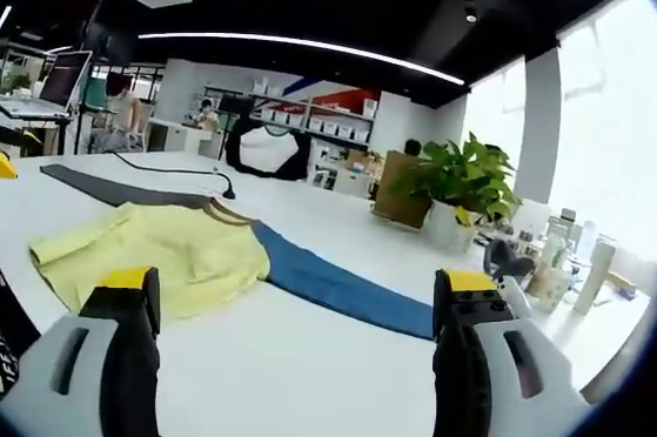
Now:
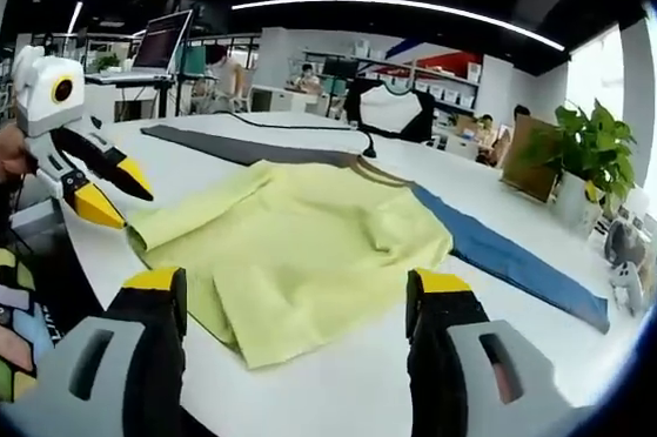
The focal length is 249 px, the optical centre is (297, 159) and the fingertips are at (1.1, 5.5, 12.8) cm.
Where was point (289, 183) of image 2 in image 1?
[142, 223]
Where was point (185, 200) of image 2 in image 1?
[63, 231]
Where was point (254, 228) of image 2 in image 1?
[108, 256]
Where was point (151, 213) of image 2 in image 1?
[40, 239]
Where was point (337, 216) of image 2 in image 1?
[172, 250]
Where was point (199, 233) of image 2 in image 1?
[71, 257]
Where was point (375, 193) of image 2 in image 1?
[213, 231]
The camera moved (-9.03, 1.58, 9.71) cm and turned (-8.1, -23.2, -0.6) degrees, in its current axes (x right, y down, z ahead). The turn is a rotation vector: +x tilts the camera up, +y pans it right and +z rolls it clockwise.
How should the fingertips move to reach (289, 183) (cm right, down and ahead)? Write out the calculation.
Match in image 1: (142, 223)
Lens distortion: too large to triangulate
Depth by eye: about 34.3 cm
Right of the camera = (x - centre x) * depth / focal length = (289 - 297) * 34.3 / 249 = -1.1 cm
Down from the camera = (y - centre y) * depth / focal length = (183 - 159) * 34.3 / 249 = 3.3 cm
Offset = (right, down, depth) - fingertips = (-1.1, 3.3, 34.3) - (1.1, 5.5, 12.8) = (-2.2, -2.2, 21.5) cm
If I closed now, would that point be between the fingertips? no
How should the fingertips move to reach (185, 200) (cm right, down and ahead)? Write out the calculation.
Match in image 1: (63, 231)
Lens distortion: too large to triangulate
Depth by eye: about 23.5 cm
Right of the camera: about -11.6 cm
Down from the camera: about 4.2 cm
Offset = (right, down, depth) - fingertips = (-11.6, 4.2, 23.5) - (1.1, 5.5, 12.8) = (-12.7, -1.3, 10.7) cm
If I closed now, would that point be between the fingertips? no
